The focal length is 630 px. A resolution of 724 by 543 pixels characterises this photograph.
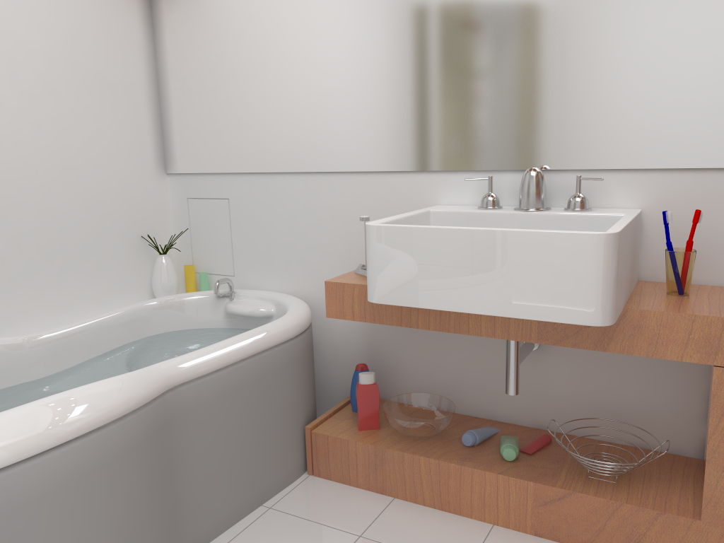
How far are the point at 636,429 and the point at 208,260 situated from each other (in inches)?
71.1

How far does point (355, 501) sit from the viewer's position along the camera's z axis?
2039 millimetres

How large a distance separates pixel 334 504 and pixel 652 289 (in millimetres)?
1178

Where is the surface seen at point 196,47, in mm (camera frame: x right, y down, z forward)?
(-671, -912, 2549)

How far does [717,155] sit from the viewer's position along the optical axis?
173 centimetres

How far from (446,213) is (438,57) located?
20.5 inches

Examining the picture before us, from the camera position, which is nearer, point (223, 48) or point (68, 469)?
point (68, 469)

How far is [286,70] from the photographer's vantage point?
2.36 metres

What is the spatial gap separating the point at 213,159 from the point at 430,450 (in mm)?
1468

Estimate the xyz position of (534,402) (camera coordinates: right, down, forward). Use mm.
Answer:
(588, 446, 2134)

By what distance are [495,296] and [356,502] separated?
0.91 m

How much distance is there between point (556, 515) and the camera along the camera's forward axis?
1786 mm

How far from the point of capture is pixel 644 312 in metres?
1.57

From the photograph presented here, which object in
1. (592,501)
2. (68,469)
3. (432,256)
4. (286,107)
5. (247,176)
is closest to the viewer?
(68,469)

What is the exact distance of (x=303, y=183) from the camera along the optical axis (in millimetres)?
2429

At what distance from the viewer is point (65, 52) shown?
230 cm

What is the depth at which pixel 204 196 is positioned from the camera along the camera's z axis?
2689mm

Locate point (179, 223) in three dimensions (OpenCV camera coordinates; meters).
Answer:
(-0.81, -0.21, 2.79)

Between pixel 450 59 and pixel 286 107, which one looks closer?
pixel 450 59

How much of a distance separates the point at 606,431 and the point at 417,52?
139 cm

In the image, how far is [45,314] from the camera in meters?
2.30

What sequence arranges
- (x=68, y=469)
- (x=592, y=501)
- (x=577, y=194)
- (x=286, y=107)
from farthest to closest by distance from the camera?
1. (x=286, y=107)
2. (x=577, y=194)
3. (x=592, y=501)
4. (x=68, y=469)

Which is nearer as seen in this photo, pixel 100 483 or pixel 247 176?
pixel 100 483
